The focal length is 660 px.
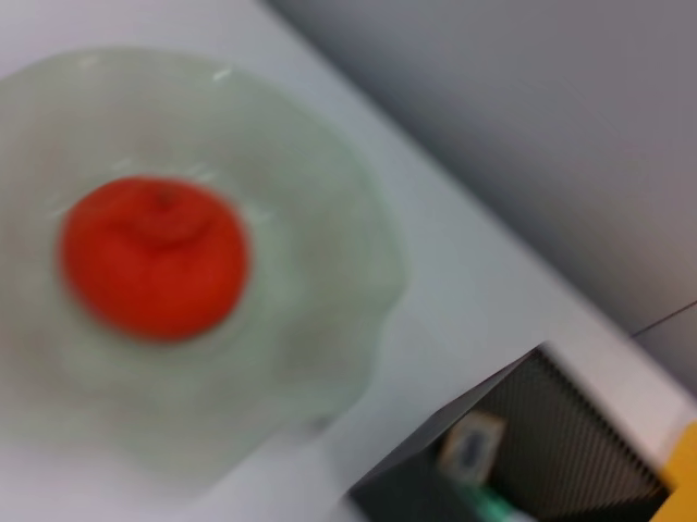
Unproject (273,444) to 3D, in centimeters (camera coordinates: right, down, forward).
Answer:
(-4.0, 8.8, 32.0)

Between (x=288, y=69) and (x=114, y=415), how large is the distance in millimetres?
244

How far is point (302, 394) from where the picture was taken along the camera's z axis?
0.326 meters

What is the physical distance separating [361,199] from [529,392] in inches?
5.07

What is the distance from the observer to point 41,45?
0.383 meters

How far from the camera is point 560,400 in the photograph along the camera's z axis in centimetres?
26.7

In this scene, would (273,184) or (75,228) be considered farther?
(273,184)

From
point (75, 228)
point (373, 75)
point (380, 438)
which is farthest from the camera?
point (373, 75)

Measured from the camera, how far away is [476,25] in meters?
0.392

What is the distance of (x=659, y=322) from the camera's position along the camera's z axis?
1.446 ft

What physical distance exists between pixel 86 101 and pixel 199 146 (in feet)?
0.195

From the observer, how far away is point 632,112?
14.38 inches

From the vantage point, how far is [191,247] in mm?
288

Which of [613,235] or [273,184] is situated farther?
[613,235]

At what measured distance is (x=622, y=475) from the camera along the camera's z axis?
10.33 inches

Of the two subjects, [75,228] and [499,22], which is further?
[499,22]

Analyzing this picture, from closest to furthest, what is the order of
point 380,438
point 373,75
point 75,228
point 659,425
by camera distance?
point 75,228 → point 380,438 → point 659,425 → point 373,75

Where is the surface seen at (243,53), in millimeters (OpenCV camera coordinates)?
(-72, -134, 426)

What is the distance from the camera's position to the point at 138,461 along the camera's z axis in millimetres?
299

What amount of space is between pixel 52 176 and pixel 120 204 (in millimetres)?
68

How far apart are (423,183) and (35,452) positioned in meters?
0.263

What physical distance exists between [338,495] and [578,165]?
0.795ft

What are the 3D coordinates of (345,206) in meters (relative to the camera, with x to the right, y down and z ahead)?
(-0.005, -0.030, 0.343)
